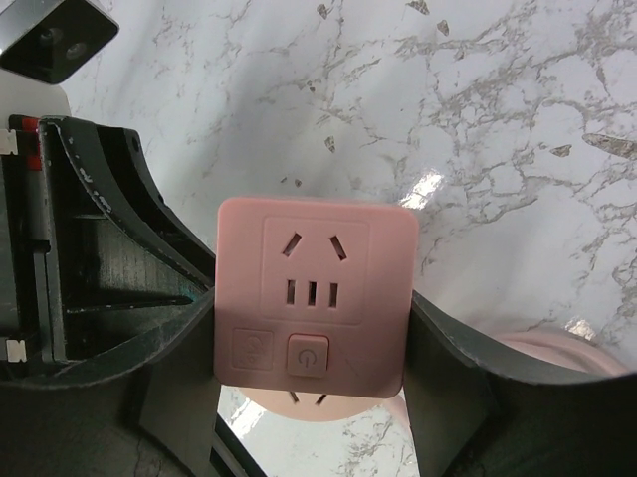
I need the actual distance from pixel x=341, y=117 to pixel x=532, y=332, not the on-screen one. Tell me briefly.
Roughly 0.163 m.
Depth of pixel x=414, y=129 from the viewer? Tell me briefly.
About 0.223 m.
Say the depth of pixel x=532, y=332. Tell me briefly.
0.199 m from the camera.
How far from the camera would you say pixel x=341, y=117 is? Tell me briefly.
Looks like 0.244 m.
